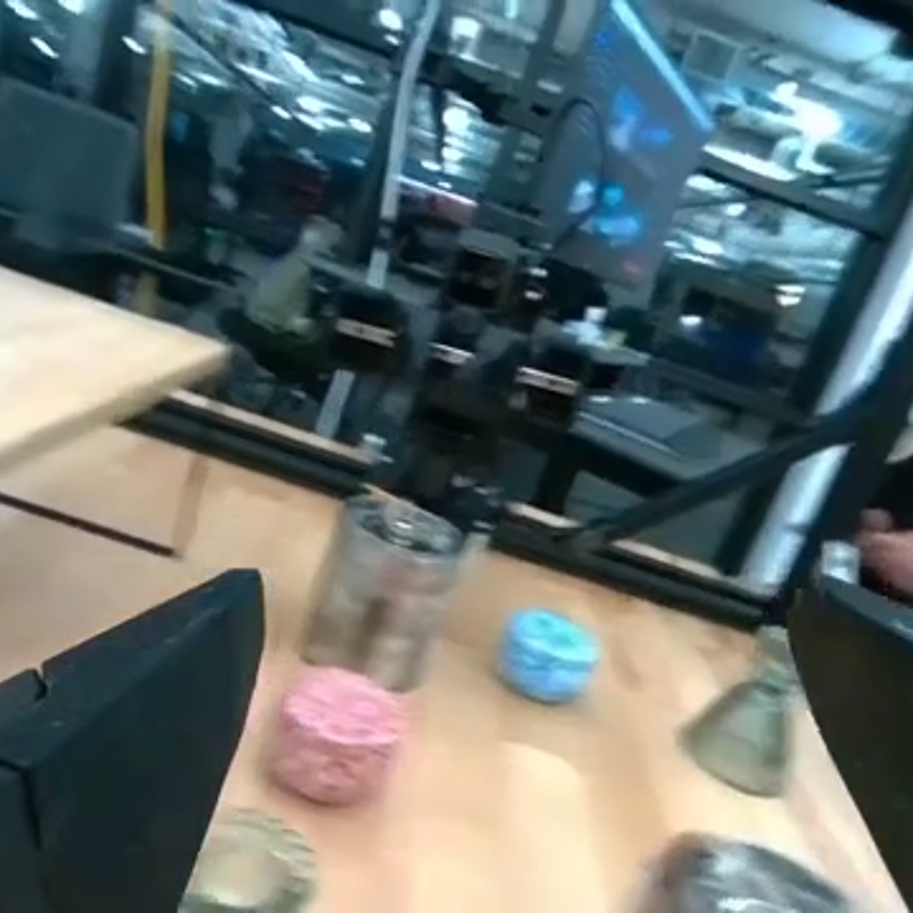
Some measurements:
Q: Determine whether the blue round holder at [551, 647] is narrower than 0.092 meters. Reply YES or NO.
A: YES
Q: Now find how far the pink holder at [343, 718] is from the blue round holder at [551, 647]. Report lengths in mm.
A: It's about 184 millimeters.
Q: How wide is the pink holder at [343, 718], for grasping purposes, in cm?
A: Close to 5.3 centimeters.
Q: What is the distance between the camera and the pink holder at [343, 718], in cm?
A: That's 37.1 centimeters.
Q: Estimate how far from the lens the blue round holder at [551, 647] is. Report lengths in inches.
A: I'd say 20.3 inches.
